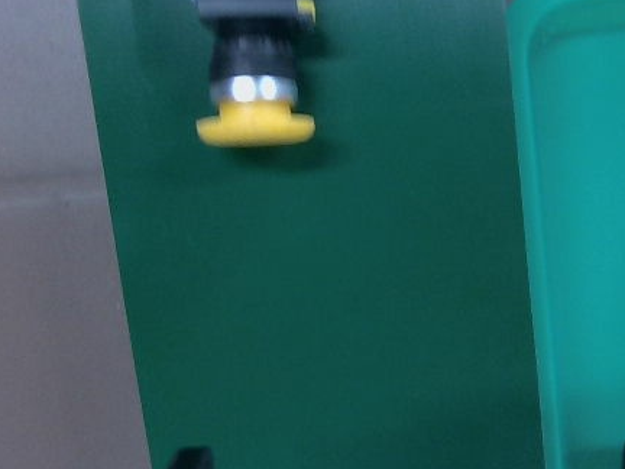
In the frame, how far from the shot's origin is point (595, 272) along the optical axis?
1.010 feet

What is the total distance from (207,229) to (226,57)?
6.2 centimetres

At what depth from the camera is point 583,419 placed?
12.52 inches

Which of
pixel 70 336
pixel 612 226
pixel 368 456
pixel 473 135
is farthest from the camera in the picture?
pixel 70 336

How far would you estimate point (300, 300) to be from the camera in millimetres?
244

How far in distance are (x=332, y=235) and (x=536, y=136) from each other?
122 mm

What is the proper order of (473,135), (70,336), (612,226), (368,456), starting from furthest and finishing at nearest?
(70,336) > (612,226) > (368,456) > (473,135)

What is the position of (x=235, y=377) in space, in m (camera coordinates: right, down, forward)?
(-0.028, 0.052, 0.249)

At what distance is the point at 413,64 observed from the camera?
22.9cm

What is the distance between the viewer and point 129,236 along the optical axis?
243 millimetres

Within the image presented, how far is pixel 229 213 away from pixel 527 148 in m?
0.13

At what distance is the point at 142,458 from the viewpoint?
334 millimetres

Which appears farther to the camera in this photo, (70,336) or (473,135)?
(70,336)

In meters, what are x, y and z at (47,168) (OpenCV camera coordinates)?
(-0.121, -0.030, 0.315)

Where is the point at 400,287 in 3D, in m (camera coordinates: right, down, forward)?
(0.032, 0.019, 0.241)

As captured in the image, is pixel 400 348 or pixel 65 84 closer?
pixel 400 348

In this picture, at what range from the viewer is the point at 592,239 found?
0.31 metres

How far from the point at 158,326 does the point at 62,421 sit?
4.76 inches

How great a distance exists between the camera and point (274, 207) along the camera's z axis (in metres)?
0.24

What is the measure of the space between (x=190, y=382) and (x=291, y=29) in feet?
0.43

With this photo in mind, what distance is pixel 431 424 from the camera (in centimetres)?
24.9

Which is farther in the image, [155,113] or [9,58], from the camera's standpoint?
[9,58]

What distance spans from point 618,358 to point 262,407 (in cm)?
17.7
